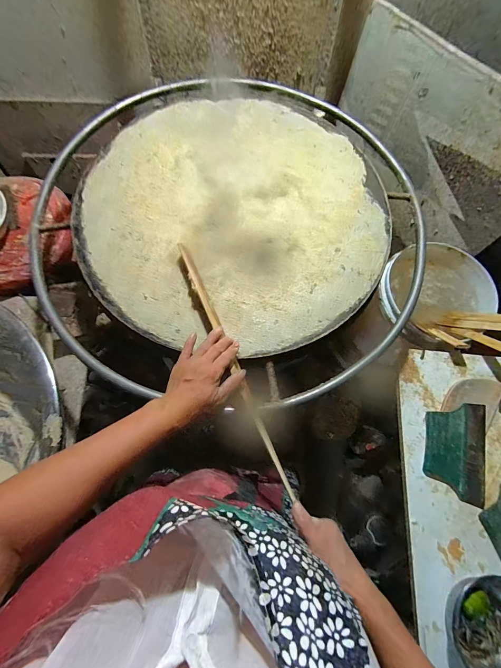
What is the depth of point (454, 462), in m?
0.620
